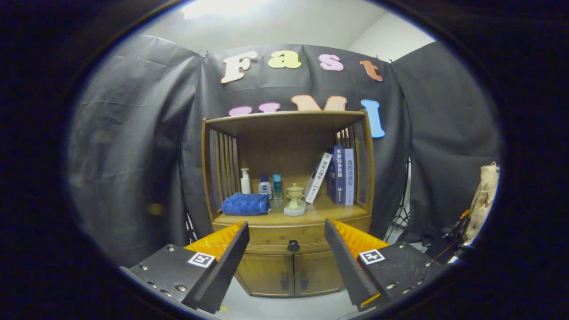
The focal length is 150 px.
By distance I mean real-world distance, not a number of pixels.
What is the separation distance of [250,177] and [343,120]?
0.557 meters

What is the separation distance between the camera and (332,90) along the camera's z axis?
2.721 feet

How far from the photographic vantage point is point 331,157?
1.958ft

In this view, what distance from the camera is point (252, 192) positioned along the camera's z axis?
77.1 centimetres

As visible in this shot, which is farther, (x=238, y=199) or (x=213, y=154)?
(x=213, y=154)

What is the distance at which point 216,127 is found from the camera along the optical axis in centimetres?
50.0

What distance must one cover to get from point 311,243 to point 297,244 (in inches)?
2.65

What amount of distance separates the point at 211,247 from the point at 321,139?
0.766 metres

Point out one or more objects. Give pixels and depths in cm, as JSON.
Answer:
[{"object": "pale lidded cup", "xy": [295, 199], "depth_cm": 50.6}, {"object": "small dark-capped bottle", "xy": [264, 185], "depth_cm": 69.8}, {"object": "white pump bottle", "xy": [245, 180], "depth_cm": 68.6}, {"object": "folded blue towel", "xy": [245, 204], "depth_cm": 48.4}]

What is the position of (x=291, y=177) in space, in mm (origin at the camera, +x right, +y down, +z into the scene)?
(37, 105, 773)

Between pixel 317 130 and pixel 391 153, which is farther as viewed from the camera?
pixel 391 153

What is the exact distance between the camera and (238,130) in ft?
1.953

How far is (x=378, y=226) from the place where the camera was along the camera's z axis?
0.867 meters

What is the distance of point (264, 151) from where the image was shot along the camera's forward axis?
2.556 feet

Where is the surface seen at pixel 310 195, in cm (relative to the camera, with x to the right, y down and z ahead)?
(11.2, 17.4, 60.5)

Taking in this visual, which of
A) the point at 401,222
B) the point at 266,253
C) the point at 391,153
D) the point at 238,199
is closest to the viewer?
the point at 266,253

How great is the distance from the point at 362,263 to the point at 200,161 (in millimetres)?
892

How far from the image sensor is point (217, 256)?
72mm
